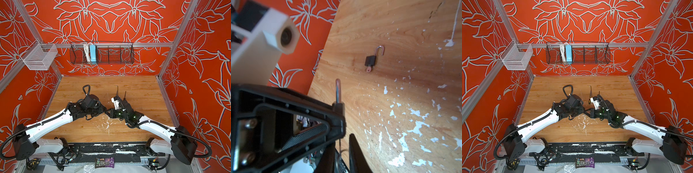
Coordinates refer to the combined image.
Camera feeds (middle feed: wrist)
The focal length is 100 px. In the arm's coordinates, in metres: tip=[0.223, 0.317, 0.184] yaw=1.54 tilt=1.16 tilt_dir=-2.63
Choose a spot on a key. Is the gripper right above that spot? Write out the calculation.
Key: pixel (368, 69)
Going straight down, the gripper lands at: (341, 139)
Gap right in the picture ≈ -0.056 m (as if seen from straight overhead; perspective puts the point's pixel right of the landing spot)
Gap up in the picture ≈ 0.169 m
Picture right, in the arm's axes = (cos(yaw), sin(yaw)) = (cos(1.54), sin(1.54)) = (0.031, 1.000)
Picture up, in the arm's axes = (-sin(yaw), cos(yaw)) = (-1.000, 0.031)
Move = gap right × picture right + gap up × picture up = -0.056 × (0.031, 1.000) + 0.169 × (-1.000, 0.031) = (-0.171, -0.051) m
New position = tip + move = (0.223, 0.317) + (-0.171, -0.051) = (0.052, 0.266) m
Distance to move = √((-0.171)² + (-0.051)²) = 0.178 m
Lined up (within 0.02 m)? 0.178 ≥ 0.02, so no
